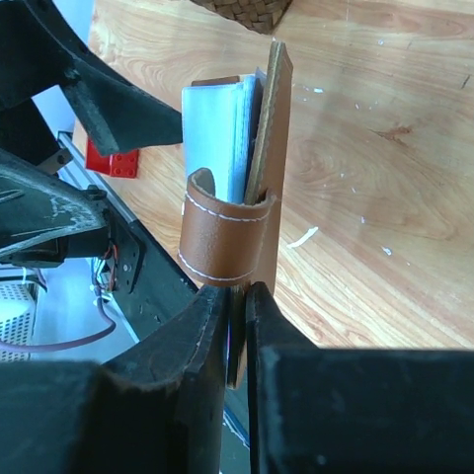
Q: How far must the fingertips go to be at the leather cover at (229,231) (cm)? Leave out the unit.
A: 4.4
